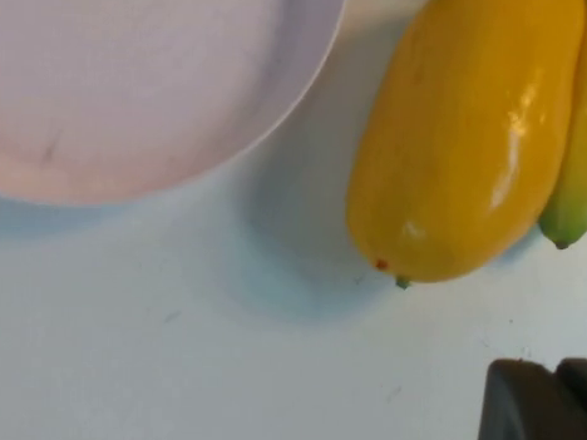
1. Would you say the yellow mango at column 470, row 120 sits under 0.1 metres away from the camera?
1. Yes
2. No
2.
2. What's the camera's distance to pixel column 340, row 171?
1. 0.410 metres
2. 0.285 metres
2.
3. Give me the depth of pixel column 34, row 70.
1. 0.161 metres
2. 0.260 metres
2.
4. closest to cam between pixel column 583, row 320 and pixel column 103, row 176?
1. pixel column 103, row 176
2. pixel column 583, row 320
1.
5. How far away does pixel column 373, row 286 sit from the point where this was shot?
1. 0.280 metres
2. 0.137 metres
1.
6. What's the depth of pixel column 200, row 146 in this frame?
1. 1.023 metres
2. 0.268 metres
3. 2.000 metres
4. 0.523 metres
2.
7. What's the depth to pixel column 11, row 266?
1. 0.757 metres
2. 0.434 metres
3. 0.249 metres
4. 1.321 metres
3.
